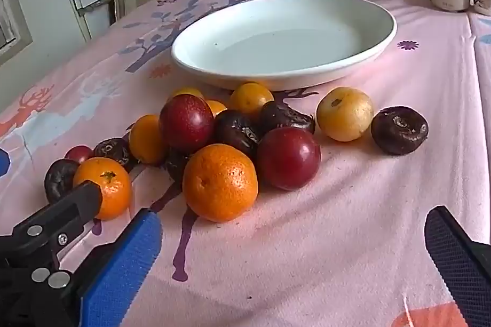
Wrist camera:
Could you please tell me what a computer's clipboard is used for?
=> It temporarily holds copied or cut content so that it can be pasted elsewhere.
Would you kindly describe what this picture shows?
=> A gripper with black and blue fingers is reaching toward a group of orange, dark red, yellowish and dark brown round items on a pink patterned tablecloth, with a white dish behind them.
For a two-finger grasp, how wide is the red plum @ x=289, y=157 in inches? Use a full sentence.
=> The real width of the red plum @ x=289, y=157 is roughly 1.6 in.
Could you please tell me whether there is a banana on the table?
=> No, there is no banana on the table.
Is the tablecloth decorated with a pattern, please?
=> Yes, the tablecloth has a printed pattern on it.
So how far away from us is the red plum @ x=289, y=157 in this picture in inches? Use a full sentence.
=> Looking through the camera, the red plum @ x=289, y=157 is about 7.7 in away.
